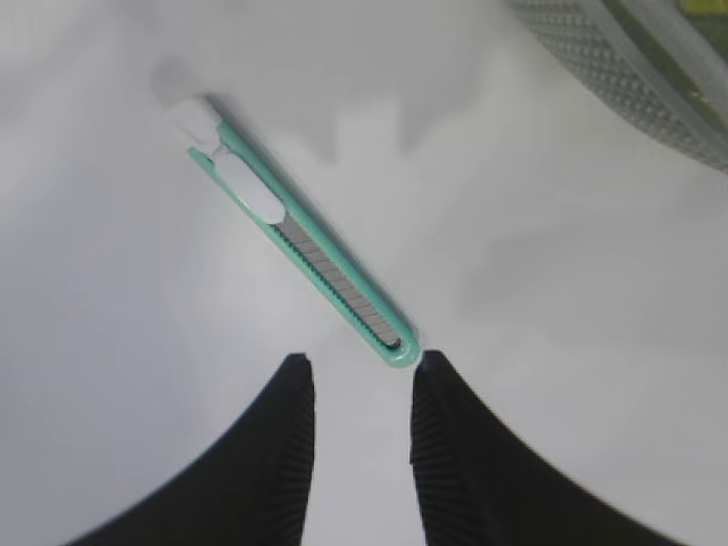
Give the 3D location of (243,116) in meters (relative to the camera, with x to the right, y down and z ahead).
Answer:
(-0.040, -0.044, 0.184)

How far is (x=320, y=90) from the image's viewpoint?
0.18 m

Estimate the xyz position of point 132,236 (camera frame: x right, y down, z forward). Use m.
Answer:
(-0.080, -0.005, 0.192)

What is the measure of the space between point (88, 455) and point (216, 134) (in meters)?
0.14

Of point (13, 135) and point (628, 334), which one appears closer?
point (13, 135)

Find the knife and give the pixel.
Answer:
(302, 243)

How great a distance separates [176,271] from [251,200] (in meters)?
0.04

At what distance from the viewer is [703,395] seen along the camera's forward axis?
0.842 feet

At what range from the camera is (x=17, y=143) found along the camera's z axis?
177 millimetres

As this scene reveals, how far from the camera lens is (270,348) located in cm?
21.4

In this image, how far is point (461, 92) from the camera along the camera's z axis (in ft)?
0.63

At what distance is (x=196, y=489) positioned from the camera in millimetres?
70

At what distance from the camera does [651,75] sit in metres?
0.12

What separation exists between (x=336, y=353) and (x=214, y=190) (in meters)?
0.08

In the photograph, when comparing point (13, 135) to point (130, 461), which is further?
point (130, 461)

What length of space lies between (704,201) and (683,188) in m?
0.01

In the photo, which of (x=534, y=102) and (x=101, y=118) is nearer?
(x=101, y=118)

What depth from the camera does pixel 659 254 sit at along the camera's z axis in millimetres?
228
